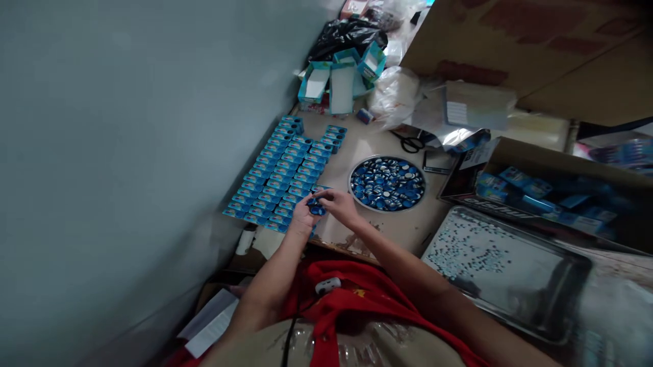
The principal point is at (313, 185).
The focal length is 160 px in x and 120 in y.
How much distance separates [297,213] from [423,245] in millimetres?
538

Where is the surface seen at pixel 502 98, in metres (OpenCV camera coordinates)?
(0.780, -0.476, 0.672)

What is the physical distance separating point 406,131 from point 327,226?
64.0 centimetres

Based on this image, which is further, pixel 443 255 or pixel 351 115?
pixel 351 115

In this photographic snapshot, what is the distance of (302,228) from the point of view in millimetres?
418

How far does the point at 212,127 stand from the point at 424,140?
3.540 ft

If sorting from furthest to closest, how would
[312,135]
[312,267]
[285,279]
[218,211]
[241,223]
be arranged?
[241,223]
[312,135]
[218,211]
[312,267]
[285,279]

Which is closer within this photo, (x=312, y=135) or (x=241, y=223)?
(x=312, y=135)

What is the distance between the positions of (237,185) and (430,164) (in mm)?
791

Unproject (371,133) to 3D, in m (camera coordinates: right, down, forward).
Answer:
(0.255, -0.306, 0.717)

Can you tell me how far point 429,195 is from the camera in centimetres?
67.0

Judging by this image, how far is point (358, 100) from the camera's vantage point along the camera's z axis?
2.485ft

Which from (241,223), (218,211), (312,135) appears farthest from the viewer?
(241,223)

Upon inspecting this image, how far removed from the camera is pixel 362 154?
70.3 cm

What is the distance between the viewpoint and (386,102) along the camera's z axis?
678 mm

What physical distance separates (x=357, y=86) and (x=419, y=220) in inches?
28.46

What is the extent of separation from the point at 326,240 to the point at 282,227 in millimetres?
197

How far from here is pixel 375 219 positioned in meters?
0.65

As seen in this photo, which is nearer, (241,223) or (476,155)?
(476,155)

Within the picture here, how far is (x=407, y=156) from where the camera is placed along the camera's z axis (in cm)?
71.2

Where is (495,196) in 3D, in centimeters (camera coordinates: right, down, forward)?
(66.5, 5.1, 59.5)

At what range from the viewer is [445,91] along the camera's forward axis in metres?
0.65

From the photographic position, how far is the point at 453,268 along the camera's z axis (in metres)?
0.61
